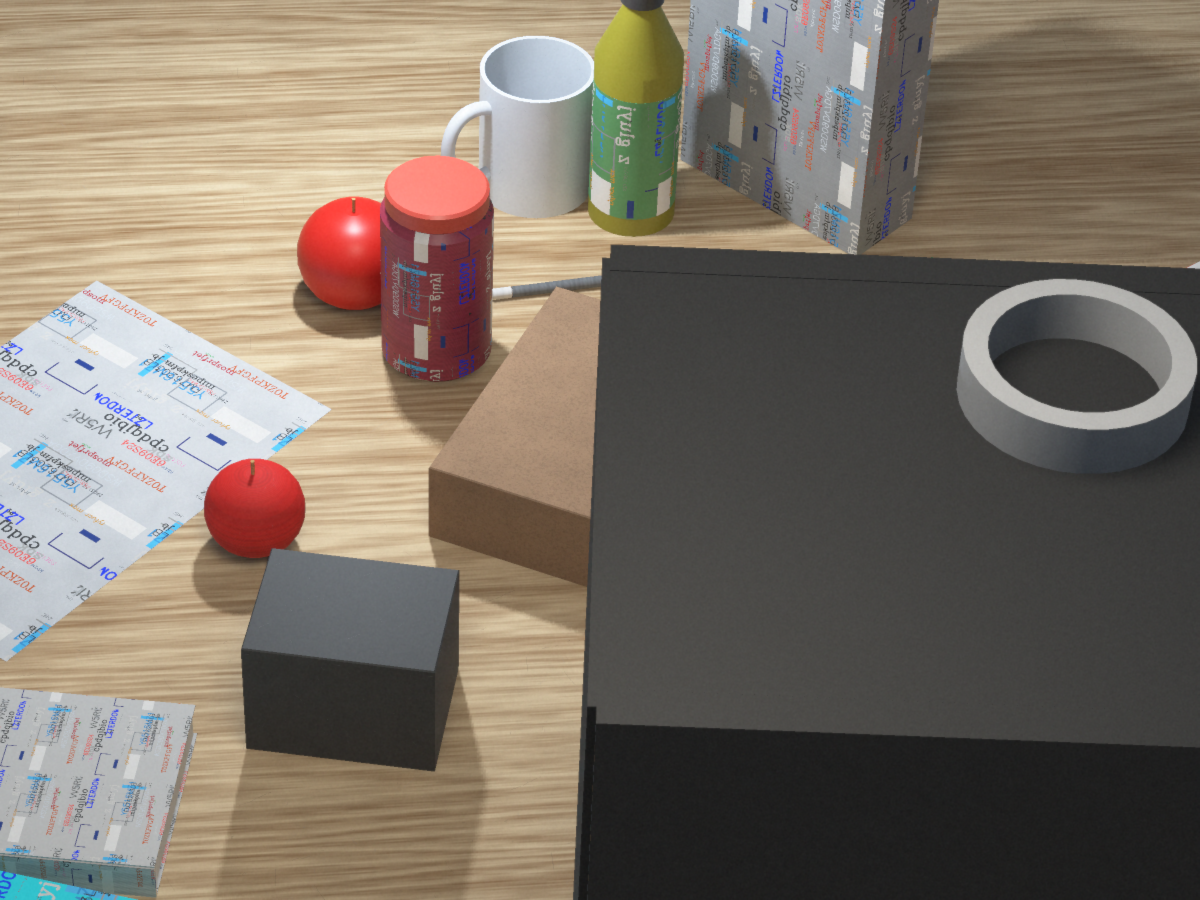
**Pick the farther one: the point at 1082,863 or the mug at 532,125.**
mug at 532,125

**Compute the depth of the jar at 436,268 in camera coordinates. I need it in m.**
2.07

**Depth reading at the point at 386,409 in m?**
2.12

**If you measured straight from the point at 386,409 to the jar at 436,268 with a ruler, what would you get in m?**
0.11

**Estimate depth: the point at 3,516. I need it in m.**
2.03

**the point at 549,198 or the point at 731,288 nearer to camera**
point at 731,288

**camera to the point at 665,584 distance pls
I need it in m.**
1.26

